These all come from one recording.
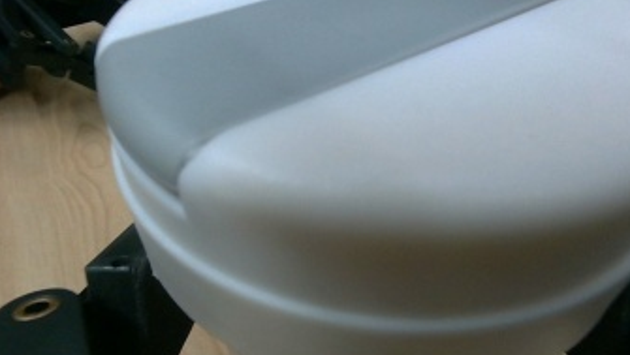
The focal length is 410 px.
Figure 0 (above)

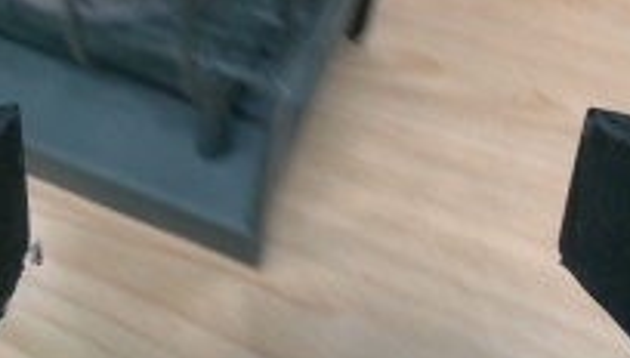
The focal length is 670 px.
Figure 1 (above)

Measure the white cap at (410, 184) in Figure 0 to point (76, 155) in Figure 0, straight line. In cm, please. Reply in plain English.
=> Just about 22.8 centimeters.
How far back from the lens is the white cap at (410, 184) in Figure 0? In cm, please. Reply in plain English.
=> Depth: 4.1 centimeters.
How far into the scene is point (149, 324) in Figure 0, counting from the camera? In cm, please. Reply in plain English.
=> Estimated at 6.9 centimeters.
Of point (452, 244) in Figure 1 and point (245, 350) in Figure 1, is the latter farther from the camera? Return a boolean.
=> false
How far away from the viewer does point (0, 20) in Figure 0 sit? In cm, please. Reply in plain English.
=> That's 19.8 centimeters.
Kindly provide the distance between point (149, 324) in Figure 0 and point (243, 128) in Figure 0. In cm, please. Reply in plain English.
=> ~4.4 centimeters
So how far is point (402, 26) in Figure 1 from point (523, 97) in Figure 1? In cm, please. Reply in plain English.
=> That's roughly 4.6 centimeters.
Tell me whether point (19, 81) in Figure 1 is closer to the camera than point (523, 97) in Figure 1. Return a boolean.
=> true
